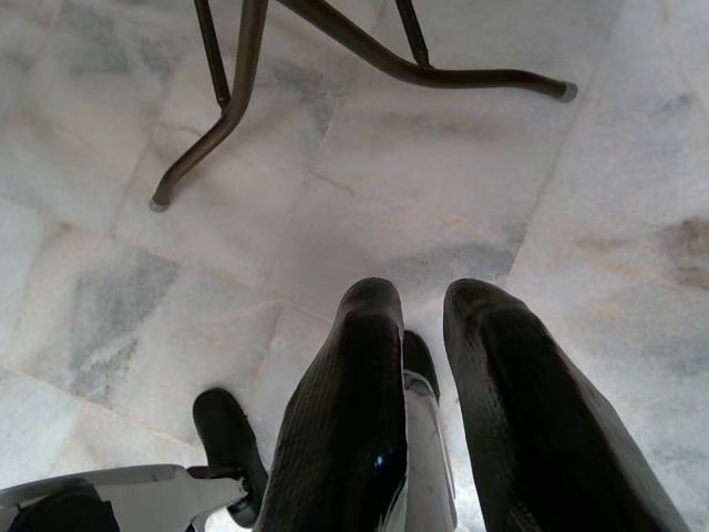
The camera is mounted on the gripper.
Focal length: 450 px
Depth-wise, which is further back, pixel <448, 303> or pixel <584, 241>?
pixel <584, 241>
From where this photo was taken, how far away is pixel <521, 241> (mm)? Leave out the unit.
632
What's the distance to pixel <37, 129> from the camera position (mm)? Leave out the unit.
813
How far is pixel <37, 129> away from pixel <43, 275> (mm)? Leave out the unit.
282
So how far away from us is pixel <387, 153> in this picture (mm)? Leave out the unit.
677
